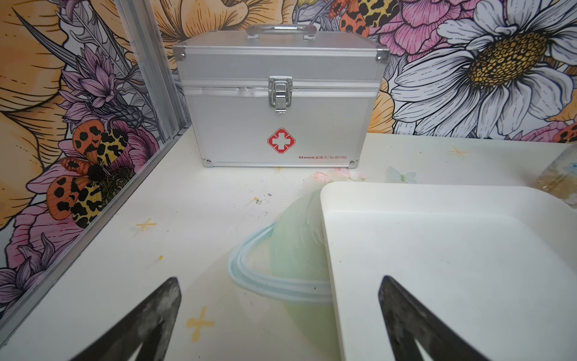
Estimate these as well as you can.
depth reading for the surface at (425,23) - 33.0 cm
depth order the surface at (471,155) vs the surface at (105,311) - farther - The surface at (471,155)
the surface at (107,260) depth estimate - 21.2 cm
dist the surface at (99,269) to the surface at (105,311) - 4.7 cm
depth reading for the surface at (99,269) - 20.5 cm
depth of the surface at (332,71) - 24.1 cm
